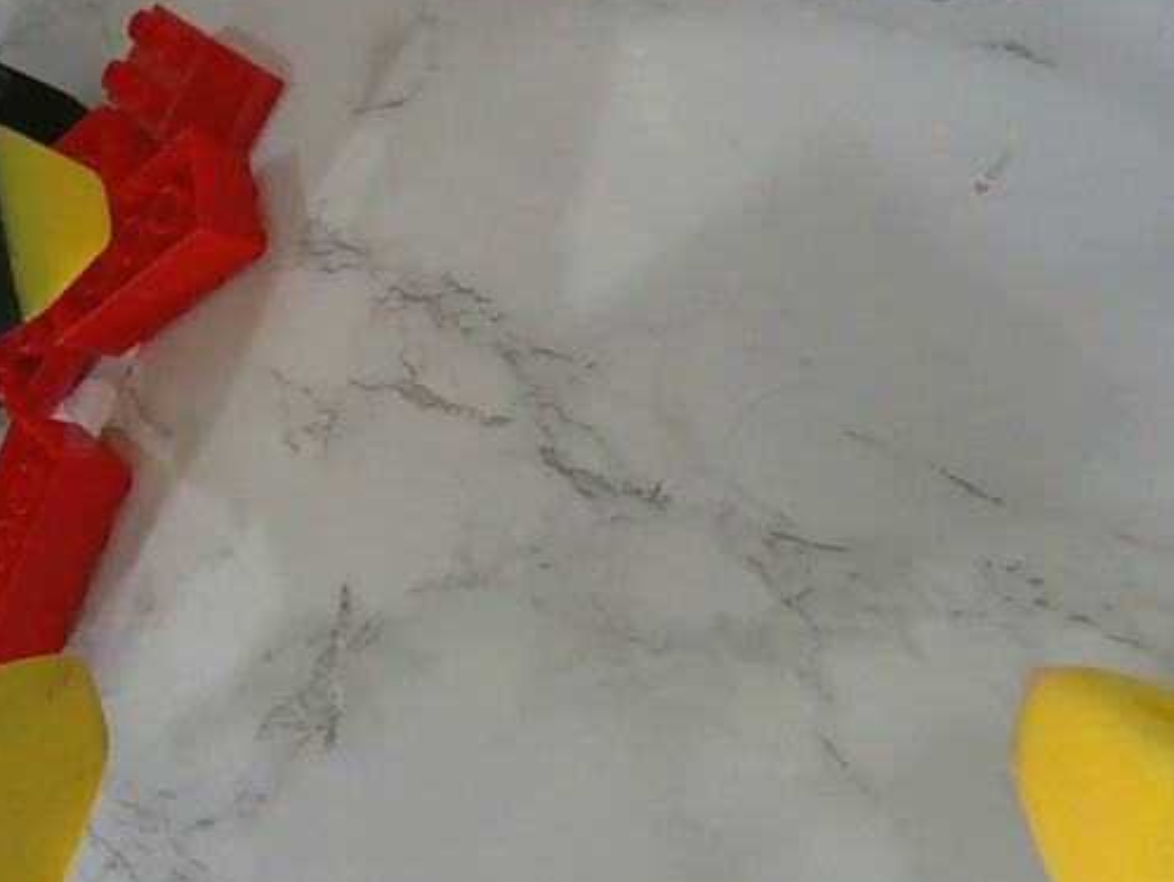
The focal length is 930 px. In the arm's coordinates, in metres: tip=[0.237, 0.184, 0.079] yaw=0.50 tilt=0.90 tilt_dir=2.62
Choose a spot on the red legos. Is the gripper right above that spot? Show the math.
Red legos: at (154, 232)
Where the gripper would land: (793, 688)
Gap right in the picture ≈ -0.150 m
Gap up in the picture ≈ 0.105 m
Picture right, in the arm's axes = (cos(yaw), sin(yaw)) = (cos(0.50), sin(0.50)) = (0.878, 0.479)
Picture up, in the arm's axes = (-sin(yaw), cos(yaw)) = (-0.479, 0.878)
Move = gap right · picture right + gap up · picture up = -0.150 · (0.878, 0.479) + 0.105 · (-0.479, 0.878) = (-0.182, 0.020) m
Target = tip + move = (0.237, 0.184) + (-0.182, 0.020) = (0.055, 0.204) m
Length of the move = √((-0.182)² + 0.020²) = 0.183 m
Lined up (within 0.02 m)? 0.183 ≥ 0.02, so no
